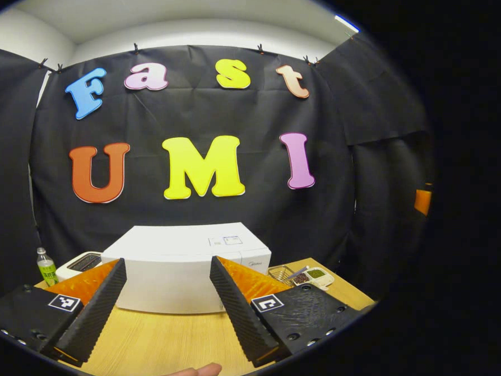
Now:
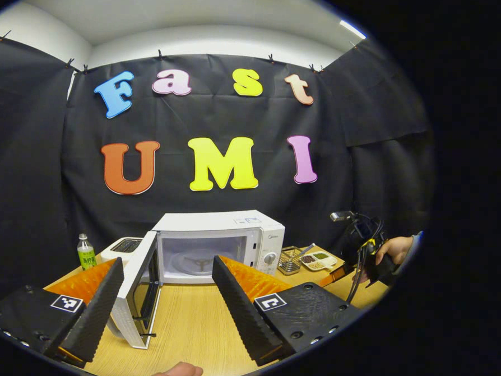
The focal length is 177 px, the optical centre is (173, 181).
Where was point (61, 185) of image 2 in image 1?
[32, 192]
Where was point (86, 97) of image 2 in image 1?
[57, 98]
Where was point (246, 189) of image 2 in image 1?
[230, 196]
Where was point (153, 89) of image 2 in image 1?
[125, 85]
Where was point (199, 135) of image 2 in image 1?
[175, 135]
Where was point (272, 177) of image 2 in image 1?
[261, 182]
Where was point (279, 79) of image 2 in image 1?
[269, 70]
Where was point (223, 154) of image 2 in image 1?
[204, 156]
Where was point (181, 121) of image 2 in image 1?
[155, 120]
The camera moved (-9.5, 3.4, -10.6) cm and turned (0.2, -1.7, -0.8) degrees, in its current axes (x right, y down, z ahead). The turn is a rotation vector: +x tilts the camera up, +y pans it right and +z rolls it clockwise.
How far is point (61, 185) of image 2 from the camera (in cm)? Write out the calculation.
In image 1: (32, 192)
Lens distortion: too large to triangulate
Depth by eye ≈ 79.8 cm
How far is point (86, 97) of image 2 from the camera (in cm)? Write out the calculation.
In image 1: (57, 98)
Lens distortion: too large to triangulate
Depth by eye ≈ 85.5 cm
